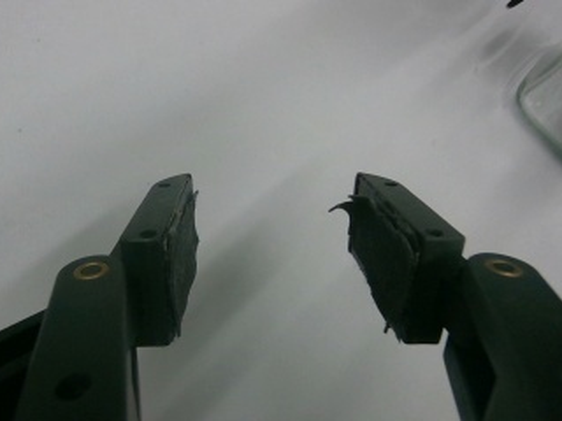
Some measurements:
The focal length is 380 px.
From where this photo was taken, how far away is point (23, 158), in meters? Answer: Point (23, 158) sits about 0.127 m away.
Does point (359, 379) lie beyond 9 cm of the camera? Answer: yep
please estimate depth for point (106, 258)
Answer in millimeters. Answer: It's roughly 75 mm from the lens.
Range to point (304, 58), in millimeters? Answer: I'd say 176 mm.
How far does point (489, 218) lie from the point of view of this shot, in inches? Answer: Around 6.9 in.
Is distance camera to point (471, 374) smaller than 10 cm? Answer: yep
